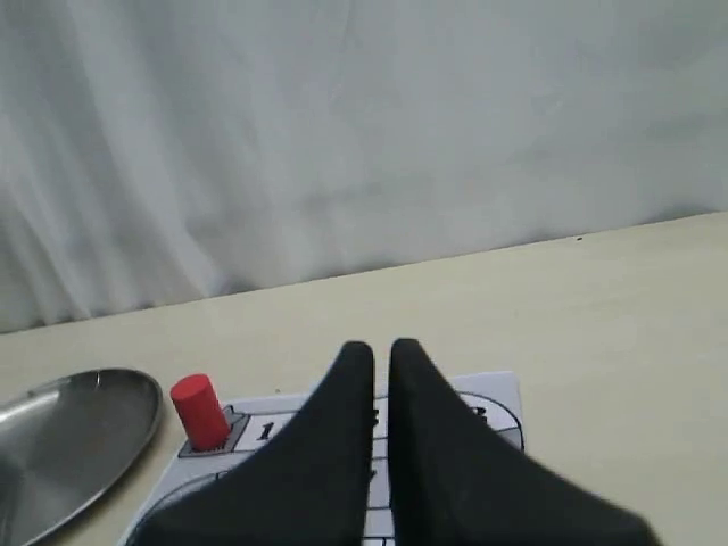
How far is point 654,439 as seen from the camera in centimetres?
38.4

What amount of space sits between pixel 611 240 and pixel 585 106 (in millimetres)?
163

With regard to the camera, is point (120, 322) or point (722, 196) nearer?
point (722, 196)

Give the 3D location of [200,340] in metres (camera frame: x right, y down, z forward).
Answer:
(-0.196, 0.109, 0.681)

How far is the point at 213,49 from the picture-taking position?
671 mm

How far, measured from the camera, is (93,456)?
1.672ft

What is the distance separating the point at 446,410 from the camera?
8.6cm

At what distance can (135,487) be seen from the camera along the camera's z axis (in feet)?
1.519

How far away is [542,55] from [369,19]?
0.202 meters

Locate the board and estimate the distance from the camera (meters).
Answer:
(501,393), 0.461 meters

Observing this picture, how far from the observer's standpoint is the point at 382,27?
64.8 cm

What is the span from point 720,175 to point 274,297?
22.63 inches

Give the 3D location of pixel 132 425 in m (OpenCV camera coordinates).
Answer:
(-0.219, 0.168, 0.540)

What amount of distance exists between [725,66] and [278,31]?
50.8cm

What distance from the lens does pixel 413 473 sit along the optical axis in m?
0.078

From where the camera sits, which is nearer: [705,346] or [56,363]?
[705,346]

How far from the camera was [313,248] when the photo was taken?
768 millimetres

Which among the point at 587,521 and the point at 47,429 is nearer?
the point at 587,521
